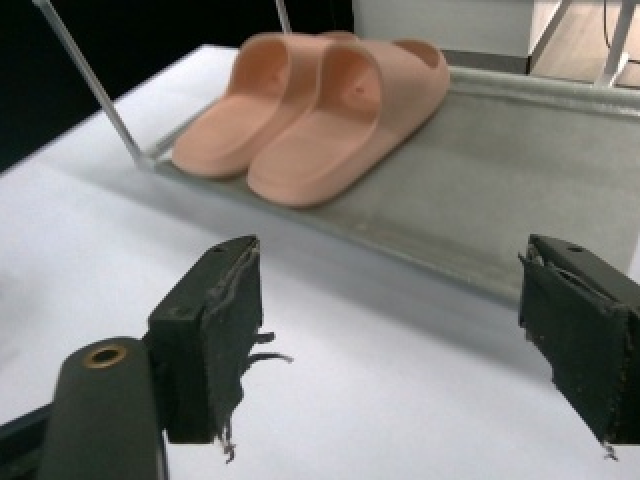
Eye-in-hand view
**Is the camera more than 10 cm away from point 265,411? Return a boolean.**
true

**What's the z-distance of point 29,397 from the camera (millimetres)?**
approx. 308 mm

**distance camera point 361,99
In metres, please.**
approx. 0.437 m

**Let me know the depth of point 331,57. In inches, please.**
approx. 16.1 in

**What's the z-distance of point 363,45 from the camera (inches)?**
approx. 15.2 in

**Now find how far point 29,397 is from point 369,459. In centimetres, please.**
approx. 23.6 cm

